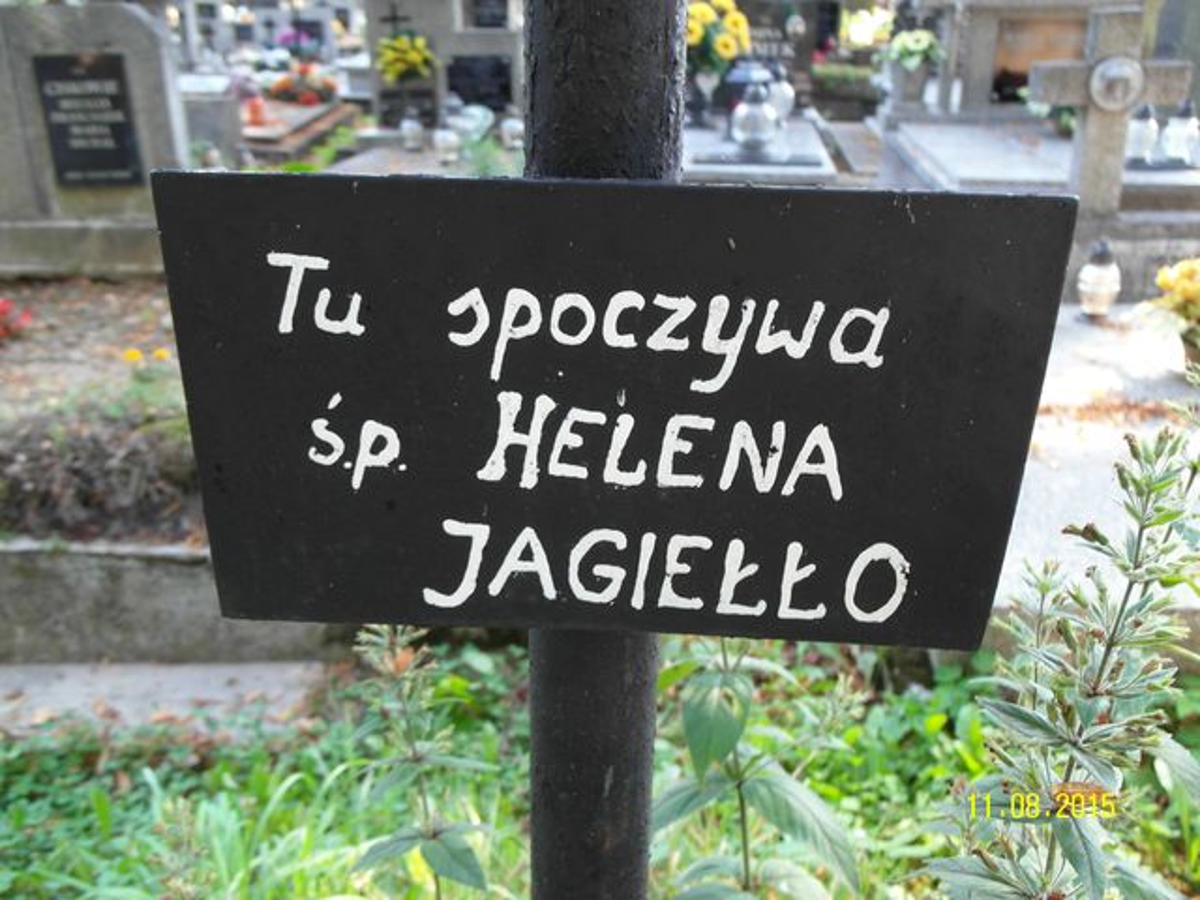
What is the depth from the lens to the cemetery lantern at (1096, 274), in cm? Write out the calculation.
Opposite edges: (1099, 239), (1099, 320)
True span across the view ≈ 26.6 cm
Span in the image = 320 - 239 = 81 px
Focal length ≈ 1040 px
Depth = focal length × true span / span in the image = 1040 × 26.6 / 81 = 341.5 cm
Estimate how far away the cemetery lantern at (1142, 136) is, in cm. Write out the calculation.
Opposite edges: (1146, 105), (1139, 167)
True span across the view ≈ 26.8 cm
Span in the image = √((1146 - 1139)² + (167 - 105)²) = 62 px
Depth = focal length × true span / span in the image = 1040 × 26.8 / 62 = 449.5 cm
